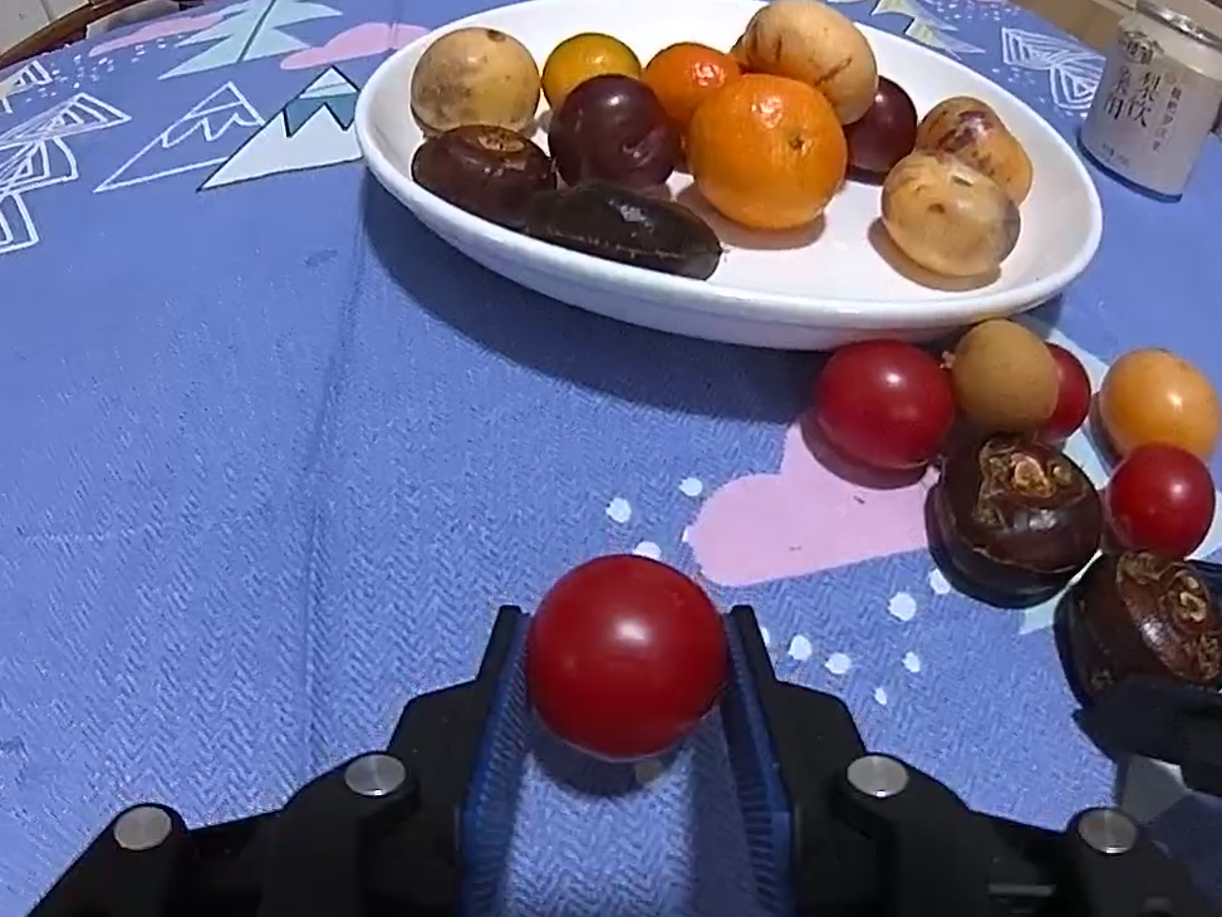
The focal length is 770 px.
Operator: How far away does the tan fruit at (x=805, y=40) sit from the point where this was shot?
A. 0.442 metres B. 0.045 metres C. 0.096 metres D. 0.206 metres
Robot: D
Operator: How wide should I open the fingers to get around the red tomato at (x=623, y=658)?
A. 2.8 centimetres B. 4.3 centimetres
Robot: A
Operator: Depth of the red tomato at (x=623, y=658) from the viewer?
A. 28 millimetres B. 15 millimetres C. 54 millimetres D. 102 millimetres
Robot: D
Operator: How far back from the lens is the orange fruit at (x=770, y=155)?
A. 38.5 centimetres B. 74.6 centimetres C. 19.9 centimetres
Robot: C
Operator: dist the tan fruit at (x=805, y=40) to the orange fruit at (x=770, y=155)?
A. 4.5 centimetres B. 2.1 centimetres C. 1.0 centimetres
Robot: A
